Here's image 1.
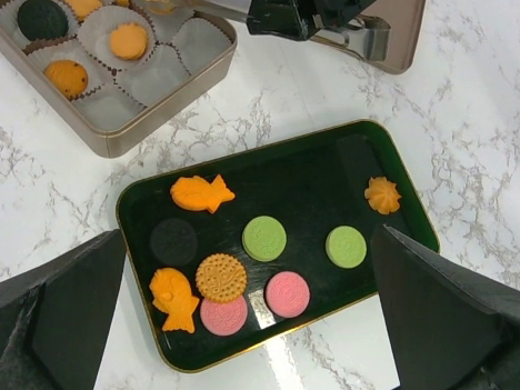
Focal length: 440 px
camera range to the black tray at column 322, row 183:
483 mm
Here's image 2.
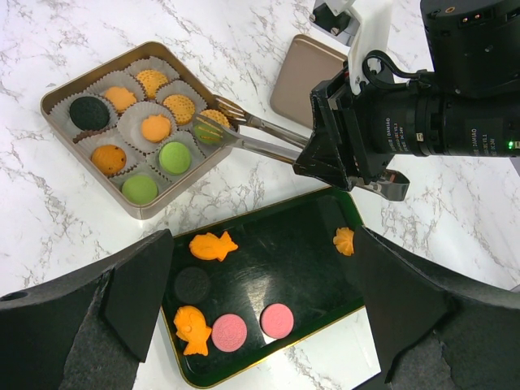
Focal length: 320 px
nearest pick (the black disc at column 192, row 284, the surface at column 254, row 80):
the black disc at column 192, row 284
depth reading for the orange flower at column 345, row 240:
484 mm
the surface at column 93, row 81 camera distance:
421 mm
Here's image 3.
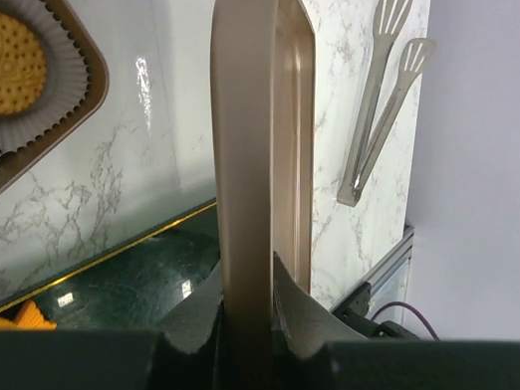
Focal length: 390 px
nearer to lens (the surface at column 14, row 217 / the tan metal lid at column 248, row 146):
the tan metal lid at column 248, row 146
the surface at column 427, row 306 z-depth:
866 mm
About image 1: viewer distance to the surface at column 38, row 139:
420 mm
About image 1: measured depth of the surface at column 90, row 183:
421 mm
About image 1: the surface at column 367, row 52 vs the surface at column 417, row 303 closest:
the surface at column 417, row 303
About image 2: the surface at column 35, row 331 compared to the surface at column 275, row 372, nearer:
the surface at column 35, row 331
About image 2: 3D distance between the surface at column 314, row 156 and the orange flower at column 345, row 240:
210 mm
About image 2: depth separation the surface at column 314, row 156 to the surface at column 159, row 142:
127 mm
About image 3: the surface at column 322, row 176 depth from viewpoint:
489 mm
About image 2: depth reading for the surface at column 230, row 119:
435 mm
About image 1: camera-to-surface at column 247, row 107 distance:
491 mm
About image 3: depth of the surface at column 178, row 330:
72 mm
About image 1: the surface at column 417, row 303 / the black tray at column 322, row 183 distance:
377 mm
